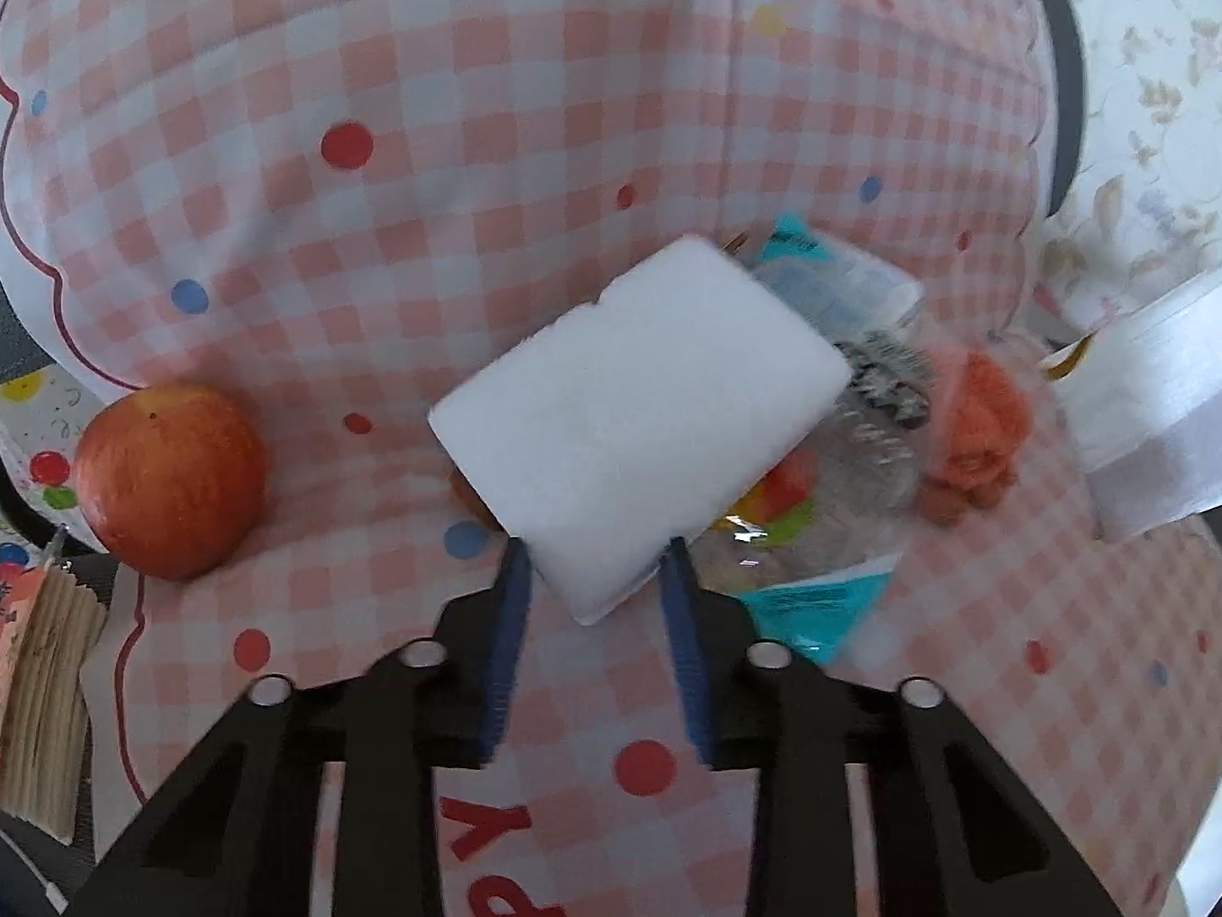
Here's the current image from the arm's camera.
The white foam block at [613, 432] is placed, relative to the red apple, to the right in this shot.
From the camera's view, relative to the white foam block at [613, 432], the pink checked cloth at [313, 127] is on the left.
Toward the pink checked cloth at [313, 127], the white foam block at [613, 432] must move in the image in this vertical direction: up.
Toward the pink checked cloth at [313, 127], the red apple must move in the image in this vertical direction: up.
